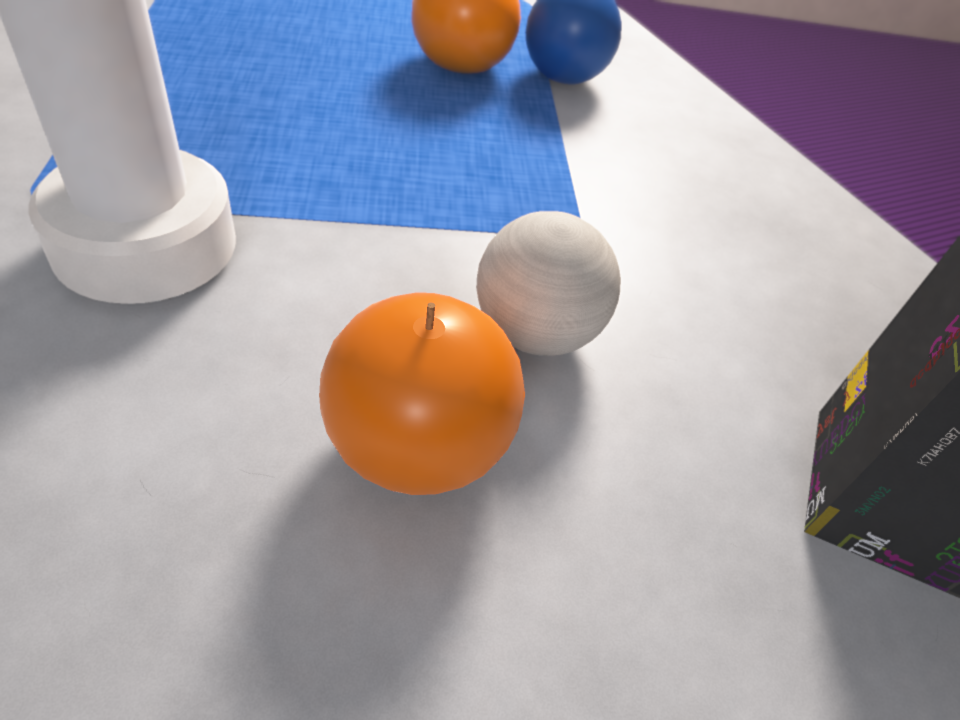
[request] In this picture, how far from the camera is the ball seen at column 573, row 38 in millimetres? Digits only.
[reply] 454
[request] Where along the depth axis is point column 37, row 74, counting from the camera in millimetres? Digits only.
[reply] 247
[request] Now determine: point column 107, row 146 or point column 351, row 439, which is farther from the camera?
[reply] point column 107, row 146
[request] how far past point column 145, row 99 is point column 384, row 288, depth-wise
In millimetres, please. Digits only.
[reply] 71
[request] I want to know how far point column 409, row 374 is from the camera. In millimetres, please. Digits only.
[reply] 219
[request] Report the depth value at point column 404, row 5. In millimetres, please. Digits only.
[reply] 560
